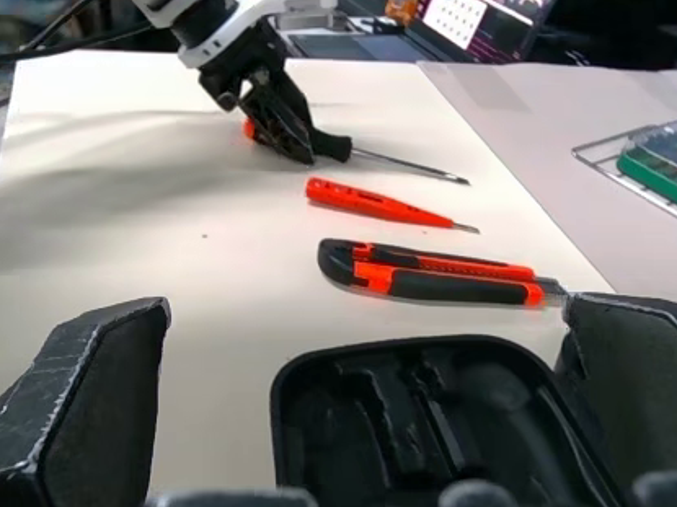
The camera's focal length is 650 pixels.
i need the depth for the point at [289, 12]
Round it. Somewhere near 18in.
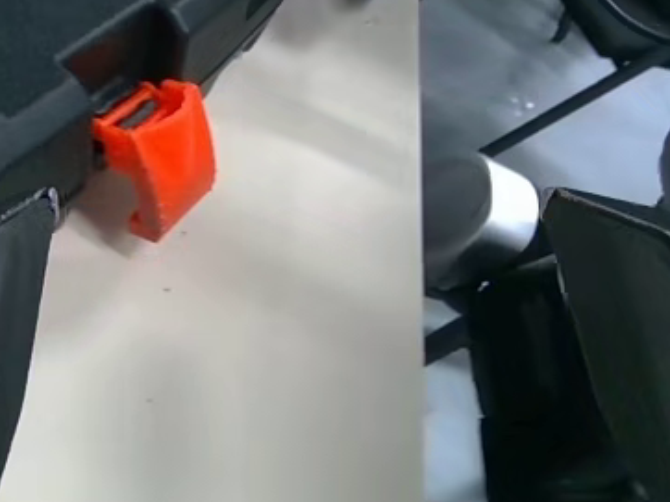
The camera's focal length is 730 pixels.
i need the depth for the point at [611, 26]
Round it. Somewhere near 51in.
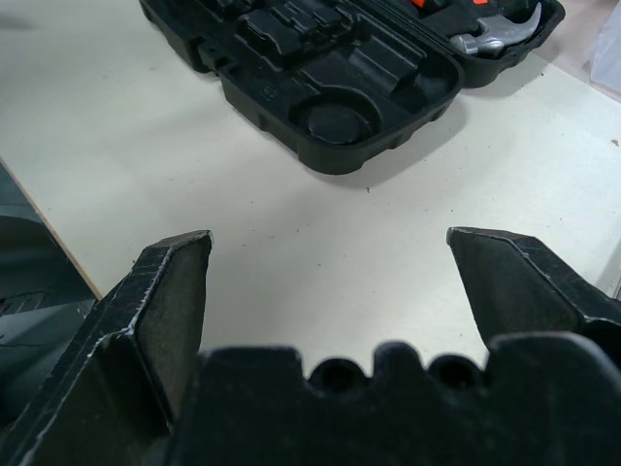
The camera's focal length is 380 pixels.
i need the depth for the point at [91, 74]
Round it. Somewhere near 10in.
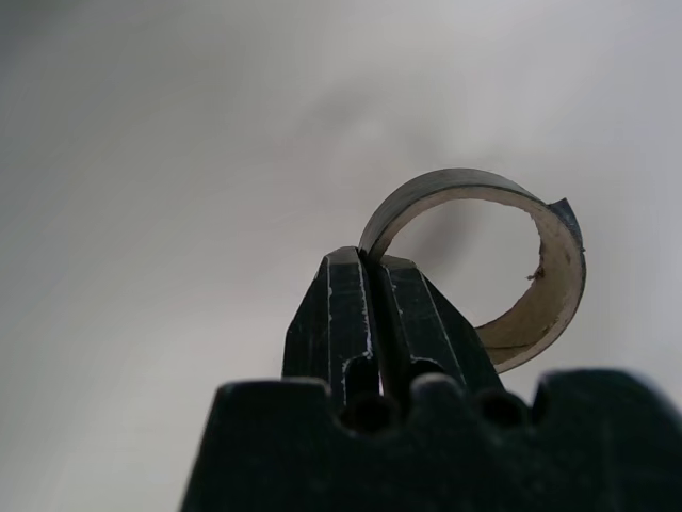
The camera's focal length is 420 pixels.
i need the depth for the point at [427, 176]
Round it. Somewhere near 5in.
